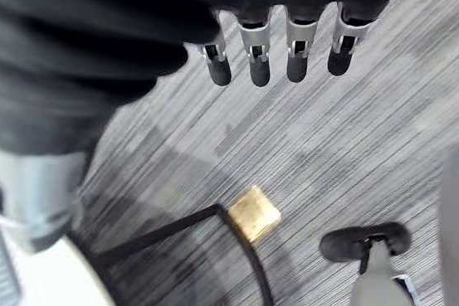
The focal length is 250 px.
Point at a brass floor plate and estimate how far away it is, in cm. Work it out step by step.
Location: (252, 215)
Endpoints: (239, 198), (269, 232)
Apparent size = sqrt((269 - 239)^2 + (232 - 198)^2) = 45 px
Actual size ≈ 10.8 cm
Depth = focal length * actual size / apparent size = 250 * 10.8 / 45 = 60.0 cm
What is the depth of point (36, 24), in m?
0.049
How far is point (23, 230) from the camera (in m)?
0.098
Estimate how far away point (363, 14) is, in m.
0.085
